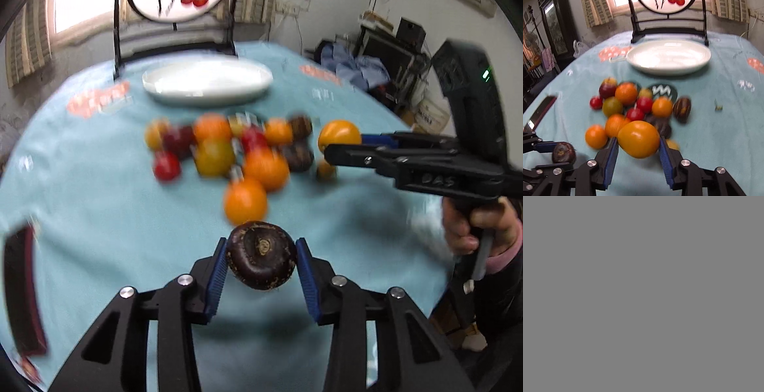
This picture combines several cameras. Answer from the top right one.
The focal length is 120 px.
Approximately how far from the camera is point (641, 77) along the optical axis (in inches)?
12.18

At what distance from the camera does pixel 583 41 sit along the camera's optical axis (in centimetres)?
145.5

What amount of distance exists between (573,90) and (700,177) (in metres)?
0.38

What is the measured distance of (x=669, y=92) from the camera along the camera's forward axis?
25.1 cm

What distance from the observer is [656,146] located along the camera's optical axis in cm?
10.2

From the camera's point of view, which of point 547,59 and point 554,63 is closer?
point 547,59

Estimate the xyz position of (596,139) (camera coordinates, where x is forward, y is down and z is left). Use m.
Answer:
(0.165, 0.061, 0.070)

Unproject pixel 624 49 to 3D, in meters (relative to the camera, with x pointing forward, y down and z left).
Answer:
(0.493, -0.212, 0.081)

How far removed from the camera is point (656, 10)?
18.62 inches

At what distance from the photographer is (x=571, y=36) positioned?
127.3cm

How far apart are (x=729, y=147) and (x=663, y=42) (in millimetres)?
413

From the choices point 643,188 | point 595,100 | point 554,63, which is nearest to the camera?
point 643,188

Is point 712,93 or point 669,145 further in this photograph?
point 712,93

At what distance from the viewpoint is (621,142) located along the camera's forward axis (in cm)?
10.6

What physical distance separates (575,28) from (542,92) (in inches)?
57.69

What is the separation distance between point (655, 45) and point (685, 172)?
443mm

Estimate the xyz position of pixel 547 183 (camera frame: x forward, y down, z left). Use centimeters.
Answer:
(4.2, 5.0, 5.9)

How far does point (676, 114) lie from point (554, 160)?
0.19 meters

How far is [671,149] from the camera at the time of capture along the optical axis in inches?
3.68

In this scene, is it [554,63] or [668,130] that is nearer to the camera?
[668,130]

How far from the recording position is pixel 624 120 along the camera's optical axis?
0.18 meters

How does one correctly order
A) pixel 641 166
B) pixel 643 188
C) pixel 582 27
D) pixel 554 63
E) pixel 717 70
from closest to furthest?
pixel 643 188 → pixel 641 166 → pixel 717 70 → pixel 582 27 → pixel 554 63

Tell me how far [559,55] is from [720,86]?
6.685ft
